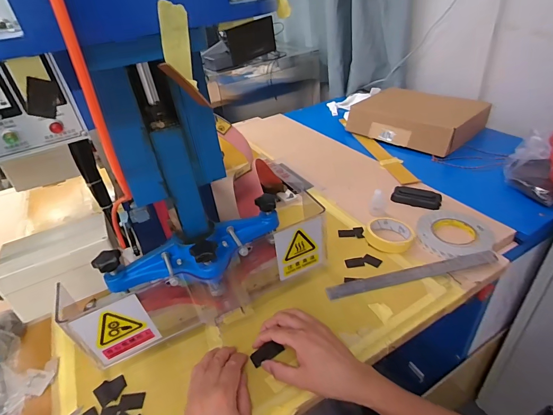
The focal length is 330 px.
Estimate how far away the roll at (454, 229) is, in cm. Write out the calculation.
Edge pixels: (420, 241), (490, 228)
Physical span ≈ 14.8 cm
Span in pixels = √((490 − 420)² + (241 − 228)²) = 71 px
Distance from the camera = focal length × physical span / span in pixels = 330 × 14.8 / 71 = 68.8 cm
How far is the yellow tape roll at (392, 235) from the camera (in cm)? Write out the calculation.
Edge pixels: (364, 235), (415, 235)
Physical span ≈ 10.5 cm
Span in pixels = 415 − 364 = 51 px
Distance from the camera = focal length × physical span / span in pixels = 330 × 10.5 / 51 = 67.9 cm
